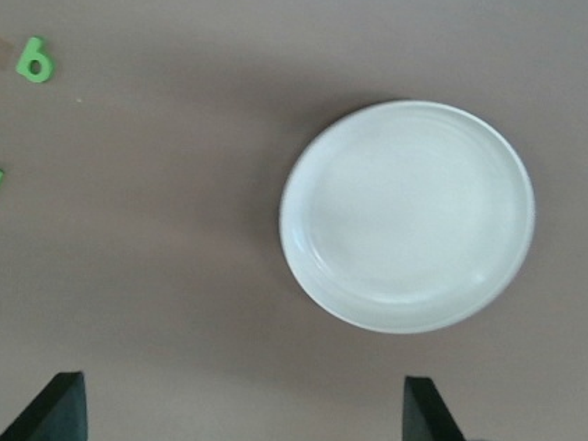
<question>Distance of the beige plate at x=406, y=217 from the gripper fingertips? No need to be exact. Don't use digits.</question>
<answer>thirty-one centimetres</answer>
